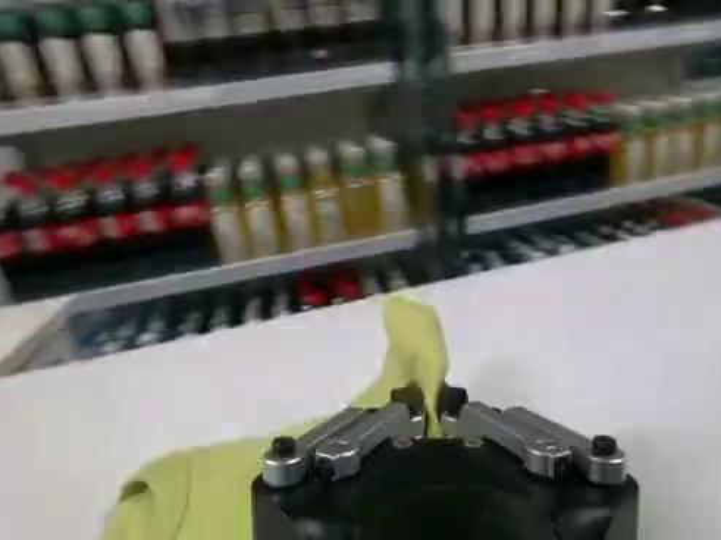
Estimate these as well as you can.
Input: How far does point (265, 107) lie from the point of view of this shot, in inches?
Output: 49.7 in
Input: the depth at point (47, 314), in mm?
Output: 729 mm
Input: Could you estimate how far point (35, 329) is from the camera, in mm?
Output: 684 mm
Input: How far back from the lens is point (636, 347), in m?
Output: 0.397 m
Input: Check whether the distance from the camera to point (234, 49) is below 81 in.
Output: Yes
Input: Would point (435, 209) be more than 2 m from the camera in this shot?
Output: No
